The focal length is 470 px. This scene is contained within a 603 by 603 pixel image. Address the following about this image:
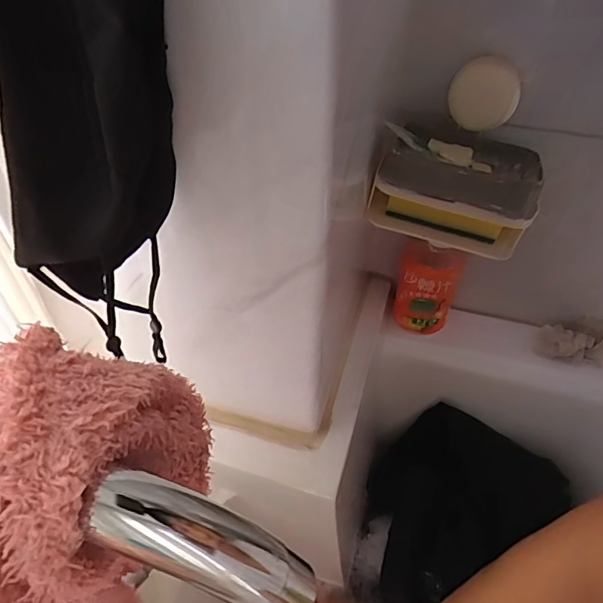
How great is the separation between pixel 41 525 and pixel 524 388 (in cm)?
51.3

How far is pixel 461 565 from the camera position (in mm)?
483

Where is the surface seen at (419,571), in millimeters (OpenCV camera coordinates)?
(124, 283, 491)

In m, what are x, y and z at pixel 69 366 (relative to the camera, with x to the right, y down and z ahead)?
(-0.068, 0.019, 0.137)

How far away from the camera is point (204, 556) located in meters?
0.13

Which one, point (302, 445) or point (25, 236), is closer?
point (25, 236)

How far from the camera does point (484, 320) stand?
559 millimetres

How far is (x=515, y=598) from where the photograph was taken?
342mm

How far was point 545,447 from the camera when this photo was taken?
1.729 ft

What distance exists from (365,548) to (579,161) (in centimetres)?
45.1

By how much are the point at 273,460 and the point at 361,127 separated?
0.953ft

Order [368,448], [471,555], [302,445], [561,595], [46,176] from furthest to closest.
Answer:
[368,448], [471,555], [302,445], [561,595], [46,176]

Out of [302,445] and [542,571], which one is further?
[302,445]

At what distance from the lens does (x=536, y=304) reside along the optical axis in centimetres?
53.8

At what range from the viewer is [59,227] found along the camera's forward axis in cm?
22.2

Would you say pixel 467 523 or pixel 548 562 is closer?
pixel 548 562

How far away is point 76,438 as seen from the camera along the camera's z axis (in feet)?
0.38

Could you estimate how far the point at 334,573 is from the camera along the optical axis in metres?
0.49

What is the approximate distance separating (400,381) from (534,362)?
147mm

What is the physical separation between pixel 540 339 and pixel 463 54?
1.021 ft

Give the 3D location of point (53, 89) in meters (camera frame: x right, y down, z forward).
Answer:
(-0.101, -0.086, 0.191)

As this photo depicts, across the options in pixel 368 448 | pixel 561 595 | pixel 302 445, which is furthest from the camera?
pixel 368 448

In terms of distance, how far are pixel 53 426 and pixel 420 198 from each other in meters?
0.33
